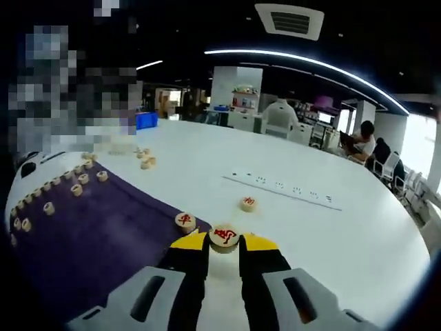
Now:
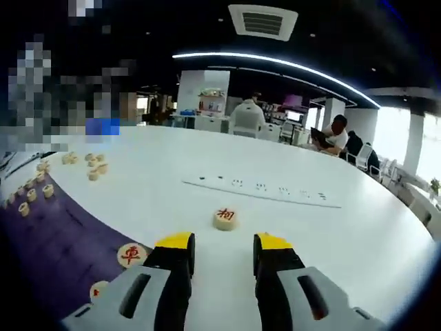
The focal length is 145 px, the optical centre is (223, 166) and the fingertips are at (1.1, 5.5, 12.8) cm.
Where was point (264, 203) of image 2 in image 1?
[279, 198]
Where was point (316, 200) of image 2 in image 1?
[323, 201]
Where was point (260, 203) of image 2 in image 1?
[275, 197]
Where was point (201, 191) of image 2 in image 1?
[232, 183]
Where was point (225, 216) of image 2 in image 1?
[248, 202]
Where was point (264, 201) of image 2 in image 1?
[280, 196]
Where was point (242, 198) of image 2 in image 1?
[262, 191]
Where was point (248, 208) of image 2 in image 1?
[266, 199]
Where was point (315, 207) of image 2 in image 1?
[322, 207]
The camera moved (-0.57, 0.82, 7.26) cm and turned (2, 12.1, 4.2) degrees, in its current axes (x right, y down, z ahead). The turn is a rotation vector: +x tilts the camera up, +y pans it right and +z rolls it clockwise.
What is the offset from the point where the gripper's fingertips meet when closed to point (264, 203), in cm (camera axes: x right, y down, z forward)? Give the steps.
In image 1: (279, 198)
Lens distortion: too large to triangulate
Estimated depth ≈ 20.1 cm
Right of the camera ≈ 5.9 cm
Down from the camera ≈ 5.4 cm
From the fingertips = (right, down, depth) − fingertips = (5.9, 5.4, 20.1) − (1.1, 5.5, 12.8) = (4.8, -0.1, 7.3) cm
Between the fingers? no
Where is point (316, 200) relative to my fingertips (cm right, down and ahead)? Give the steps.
In image 1: (323, 201)
Lens distortion: too large to triangulate
Estimated depth ≈ 21.9 cm
Right of the camera ≈ 16.8 cm
Down from the camera ≈ 6.1 cm
From the fingertips = (right, down, depth) − fingertips = (16.8, 6.1, 21.9) − (1.1, 5.5, 12.8) = (15.7, 0.6, 9.1) cm
Between the fingers? no
